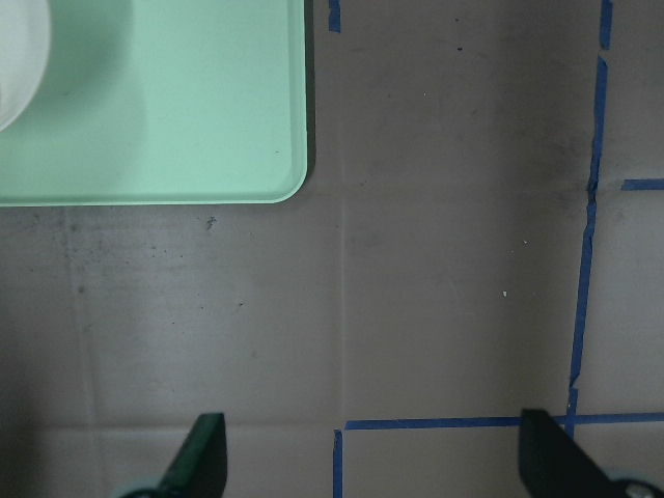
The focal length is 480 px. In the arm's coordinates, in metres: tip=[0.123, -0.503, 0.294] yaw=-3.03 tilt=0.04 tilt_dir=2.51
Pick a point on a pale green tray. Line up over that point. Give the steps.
Pale green tray: pixel (171, 101)
Where the gripper would land: (341, 272)
Error right in the picture ≈ -0.143 m
Error up in the picture ≈ 0.156 m
Picture right, in the arm's axes = (cos(yaw), sin(yaw)) = (cos(-3.03), sin(-3.03)) = (-0.994, -0.111)
Picture up, in the arm's axes = (-sin(yaw), cos(yaw)) = (0.111, -0.994)
Move = error right × picture right + error up × picture up = -0.143 × (-0.994, -0.111) + 0.156 × (0.111, -0.994) = (0.159, -0.139) m
Target = tip + move = (0.123, -0.503) + (0.159, -0.139) = (0.282, -0.642) m
Length of the move = √(0.159² + (-0.139)²) = 0.211 m
Lined up before moving (within 0.02 m)? 0.211 ≥ 0.02, so no
